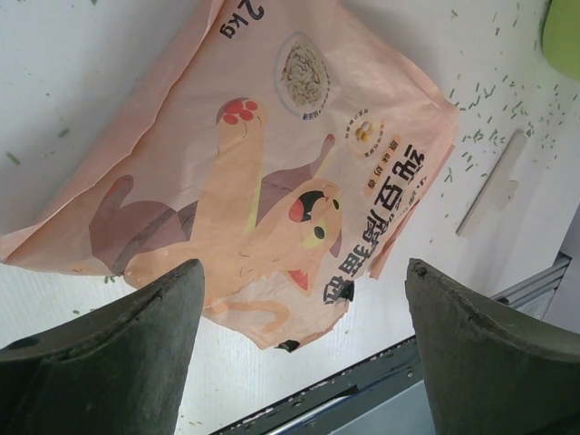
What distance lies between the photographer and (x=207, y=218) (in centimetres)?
24.0

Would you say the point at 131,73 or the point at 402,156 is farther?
the point at 402,156

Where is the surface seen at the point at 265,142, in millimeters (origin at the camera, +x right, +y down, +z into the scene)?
(-15, -45, 236)

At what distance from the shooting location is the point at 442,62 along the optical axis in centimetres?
36.2

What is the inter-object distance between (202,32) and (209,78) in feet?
0.080

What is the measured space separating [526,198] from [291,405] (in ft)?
1.463

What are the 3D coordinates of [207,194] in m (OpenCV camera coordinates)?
(-0.049, -0.014, 0.235)

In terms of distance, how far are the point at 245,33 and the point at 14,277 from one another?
215 mm

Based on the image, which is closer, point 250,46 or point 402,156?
point 250,46

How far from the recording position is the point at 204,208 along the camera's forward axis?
0.237 metres

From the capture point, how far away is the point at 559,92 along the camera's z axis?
48.4 cm

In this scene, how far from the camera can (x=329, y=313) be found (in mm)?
349

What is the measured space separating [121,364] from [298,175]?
7.35 inches

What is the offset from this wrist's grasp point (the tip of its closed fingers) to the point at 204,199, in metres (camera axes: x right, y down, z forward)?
(-0.057, -0.029, 0.087)

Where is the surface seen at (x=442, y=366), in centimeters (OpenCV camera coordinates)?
(4.2, 4.1, 10.6)

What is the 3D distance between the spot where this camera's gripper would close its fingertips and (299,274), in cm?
15.0

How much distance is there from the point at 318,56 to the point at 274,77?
0.146ft

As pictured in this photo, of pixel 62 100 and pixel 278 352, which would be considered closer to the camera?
pixel 62 100

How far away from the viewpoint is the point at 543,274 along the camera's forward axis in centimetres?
73.3

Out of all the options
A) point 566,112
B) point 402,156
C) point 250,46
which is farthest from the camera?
point 566,112

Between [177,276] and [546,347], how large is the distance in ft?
0.321

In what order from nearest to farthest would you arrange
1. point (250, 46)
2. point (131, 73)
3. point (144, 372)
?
point (144, 372), point (250, 46), point (131, 73)

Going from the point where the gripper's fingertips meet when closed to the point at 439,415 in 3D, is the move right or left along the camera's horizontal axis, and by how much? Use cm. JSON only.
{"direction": "right", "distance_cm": 3.8}

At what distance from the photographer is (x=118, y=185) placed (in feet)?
0.763

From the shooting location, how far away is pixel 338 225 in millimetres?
293

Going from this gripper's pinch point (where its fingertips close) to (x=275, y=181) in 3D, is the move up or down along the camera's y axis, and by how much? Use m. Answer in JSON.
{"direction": "up", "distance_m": 0.041}

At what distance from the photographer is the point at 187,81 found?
0.219m
